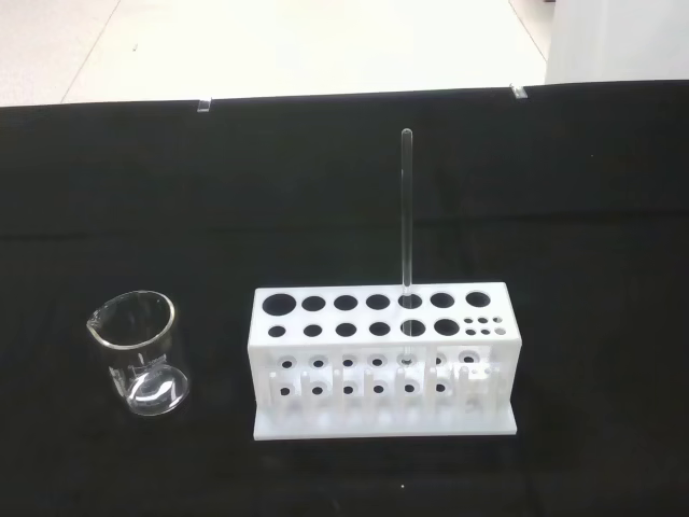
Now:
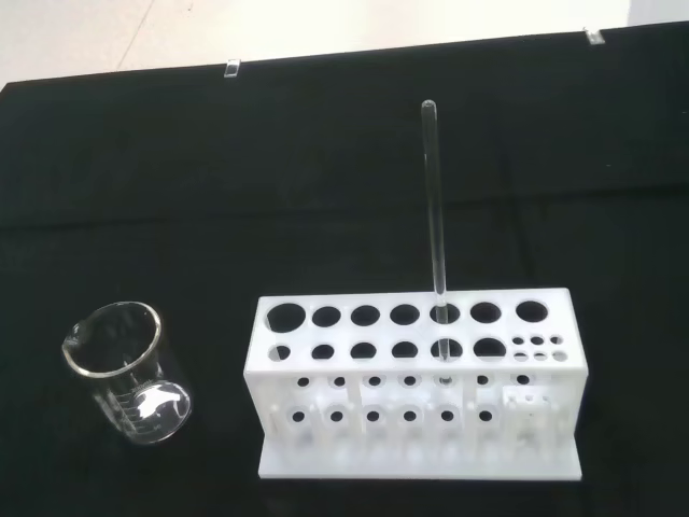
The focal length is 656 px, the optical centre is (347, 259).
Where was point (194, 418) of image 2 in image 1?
[191, 396]
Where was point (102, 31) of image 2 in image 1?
[46, 66]
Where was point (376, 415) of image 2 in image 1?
[350, 389]
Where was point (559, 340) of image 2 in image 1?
[499, 320]
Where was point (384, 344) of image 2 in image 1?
[363, 324]
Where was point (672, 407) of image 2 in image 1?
[584, 380]
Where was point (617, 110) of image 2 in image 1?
[537, 152]
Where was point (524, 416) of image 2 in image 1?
[471, 385]
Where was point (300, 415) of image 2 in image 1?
[286, 390]
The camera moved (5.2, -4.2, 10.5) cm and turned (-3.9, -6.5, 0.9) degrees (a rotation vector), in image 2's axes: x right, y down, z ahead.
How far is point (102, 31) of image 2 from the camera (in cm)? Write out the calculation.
Match in image 1: (46, 66)
Lens distortion: small
Without the rotation = (46, 66) rotated by (3.9, 6.5, -0.9) degrees = (123, 30)
Parallax in x = 123 − 102 = 21 px
Pixels from centre = 123 − 347 = -224 px
Depth = (focal length × move right − pixels from centre × move ahead) / parallax = (656 × 5.2 − (-224) × 10.5) / 21 = (3411.2 − (-2352)) / 21 = 5763.2 / 21 = 274.4 cm
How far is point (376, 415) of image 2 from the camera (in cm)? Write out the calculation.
Match in image 1: (350, 389)
Lens distortion: small
Without the rotation = (350, 389) rotated by (3.9, 6.5, -0.9) degrees = (426, 343)
Parallax in y = 343 − 415 = -72 px
Pixels from centre = 343 − 259 = 84 px
Depth = (focal length × move down − pixels from centre × move ahead) / parallax = (656 × (-4.2) − 84 × 10.5) / (-72) = (-2755.2 − 882) / (-72) = -3637.2 / (-72) = 50.5 cm
